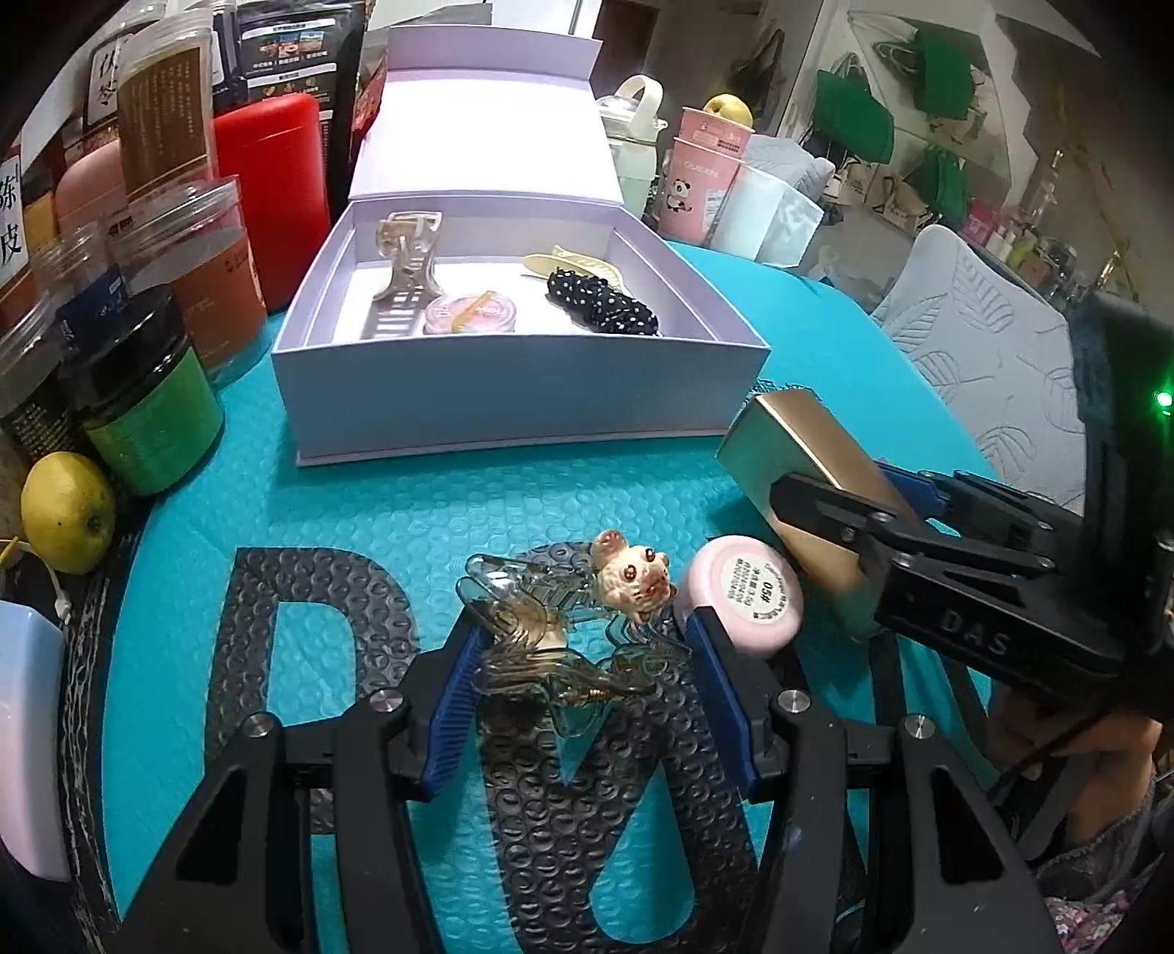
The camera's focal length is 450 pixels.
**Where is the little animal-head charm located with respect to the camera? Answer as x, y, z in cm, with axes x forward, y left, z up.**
(10.1, -1.1, -2.0)

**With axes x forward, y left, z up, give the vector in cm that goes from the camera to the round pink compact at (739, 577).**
(15.5, -5.6, -2.9)

